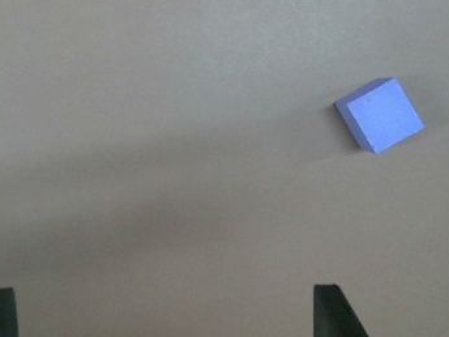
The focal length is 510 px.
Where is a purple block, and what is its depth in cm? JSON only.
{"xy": [377, 112], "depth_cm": 52.7}
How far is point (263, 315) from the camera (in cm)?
60.7
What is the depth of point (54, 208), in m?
0.609
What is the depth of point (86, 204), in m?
0.607
